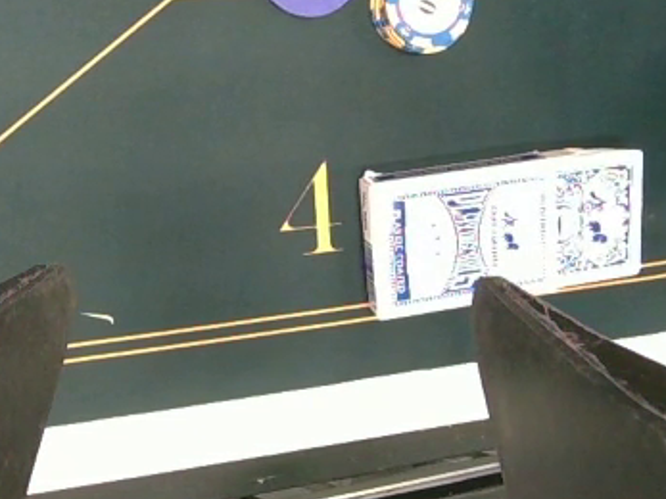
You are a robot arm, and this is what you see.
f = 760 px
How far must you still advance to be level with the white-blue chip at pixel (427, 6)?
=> 191 mm ahead.
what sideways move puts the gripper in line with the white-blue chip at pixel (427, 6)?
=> Estimate: 60 mm to the right.
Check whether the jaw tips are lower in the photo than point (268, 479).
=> No.
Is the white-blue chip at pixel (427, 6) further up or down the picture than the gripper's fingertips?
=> In the picture, the white-blue chip at pixel (427, 6) appears further up.
